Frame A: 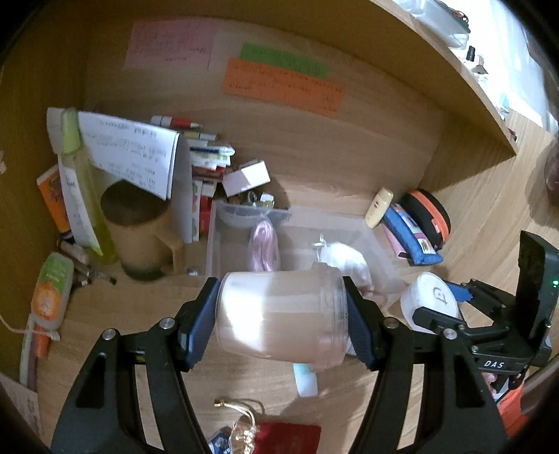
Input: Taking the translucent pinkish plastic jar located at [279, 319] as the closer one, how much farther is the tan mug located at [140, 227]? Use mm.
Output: Roughly 90 millimeters
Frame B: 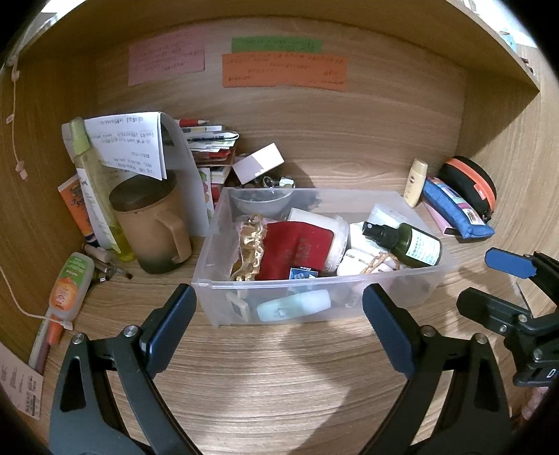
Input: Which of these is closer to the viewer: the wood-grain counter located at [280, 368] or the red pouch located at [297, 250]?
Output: The wood-grain counter
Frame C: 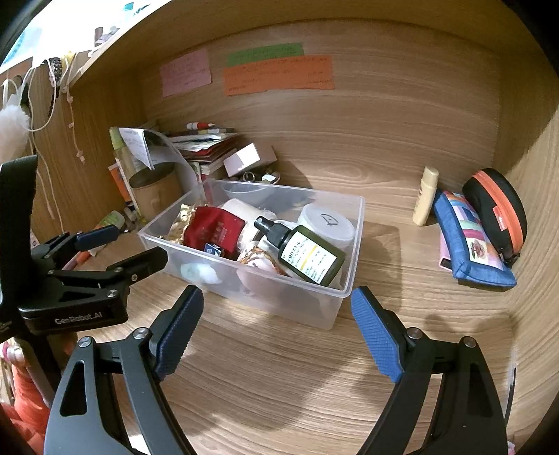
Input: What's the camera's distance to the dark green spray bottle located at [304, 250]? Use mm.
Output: Roughly 175 millimeters
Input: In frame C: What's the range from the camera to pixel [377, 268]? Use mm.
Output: Roughly 258 millimeters
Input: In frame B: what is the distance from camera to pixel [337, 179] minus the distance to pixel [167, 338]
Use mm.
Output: Roughly 332 millimeters
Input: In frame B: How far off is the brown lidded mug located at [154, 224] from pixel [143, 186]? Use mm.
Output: Roughly 47 millimeters
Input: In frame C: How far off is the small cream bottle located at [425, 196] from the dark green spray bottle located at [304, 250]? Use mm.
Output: Roughly 250 millimeters
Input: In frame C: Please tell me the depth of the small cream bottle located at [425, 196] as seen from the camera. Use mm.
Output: Roughly 280 millimeters
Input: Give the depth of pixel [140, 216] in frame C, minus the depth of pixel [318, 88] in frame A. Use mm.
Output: 107 millimeters
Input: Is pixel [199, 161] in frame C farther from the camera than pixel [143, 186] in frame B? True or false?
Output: True
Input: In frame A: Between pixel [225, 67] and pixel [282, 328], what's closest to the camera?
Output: Pixel [282, 328]
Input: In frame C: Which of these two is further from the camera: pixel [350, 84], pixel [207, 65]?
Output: Pixel [207, 65]
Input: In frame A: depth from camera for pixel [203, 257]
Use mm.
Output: Roughly 299 millimeters
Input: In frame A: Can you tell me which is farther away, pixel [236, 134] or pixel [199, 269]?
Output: Pixel [236, 134]
